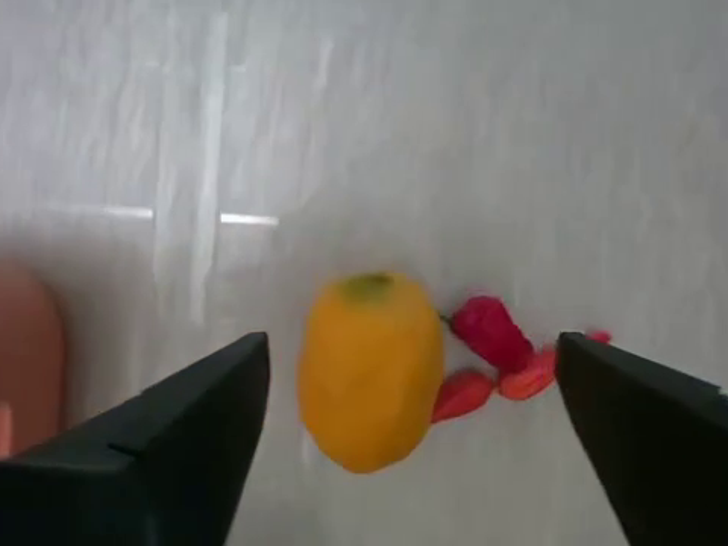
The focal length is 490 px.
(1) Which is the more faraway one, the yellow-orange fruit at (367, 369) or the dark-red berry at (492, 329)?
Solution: the dark-red berry
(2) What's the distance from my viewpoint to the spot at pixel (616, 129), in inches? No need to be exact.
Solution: 9in
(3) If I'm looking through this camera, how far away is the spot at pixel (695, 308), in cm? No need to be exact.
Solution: 23cm
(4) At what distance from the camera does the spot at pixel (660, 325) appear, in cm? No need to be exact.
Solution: 23cm
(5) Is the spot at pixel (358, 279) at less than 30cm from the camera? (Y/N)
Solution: Y
